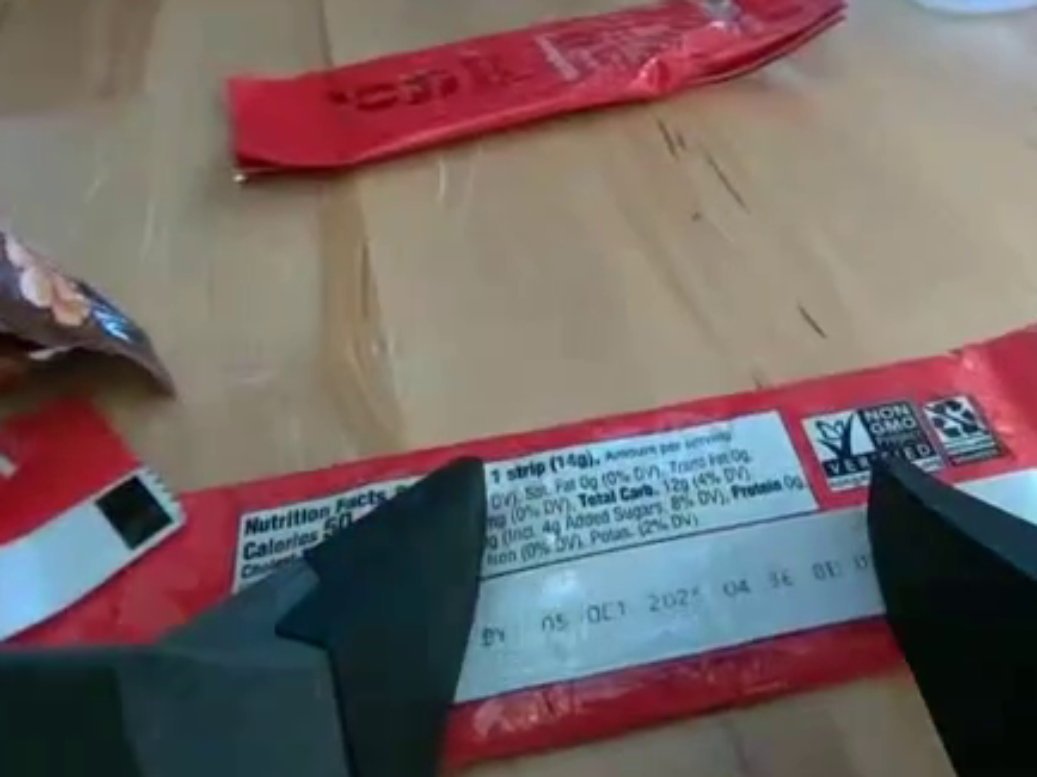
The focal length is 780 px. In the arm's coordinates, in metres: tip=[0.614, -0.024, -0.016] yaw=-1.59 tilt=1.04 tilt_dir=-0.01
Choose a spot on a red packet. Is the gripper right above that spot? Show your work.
Red packet: pixel (689, 531)
Going straight down, the gripper lands at: (689, 524)
Error right in the image ≈ 0.000 m
Error up in the image ≈ -0.001 m
Image right, in the arm's axes = (cos(yaw), sin(yaw)) = (cos(-1.59), sin(-1.59)) = (-0.019, -1.000)
Image up, in the arm's axes = (-sin(yaw), cos(yaw)) = (1.000, -0.019)
Move = error right * image right + error up * image up = 0.000 * (-0.019, -1.000) + (-0.001) * (1.000, -0.019) = (-0.001, 0.000) m
Target = tip + move = (0.614, -0.024) + (-0.001, 0.000) = (0.613, -0.024) m
Length of the move = sqrt((-0.001)^2 + 0.000^2) = 0.001 m
Lined up (within 0.02 m)? 0.001 < 0.02, so yes
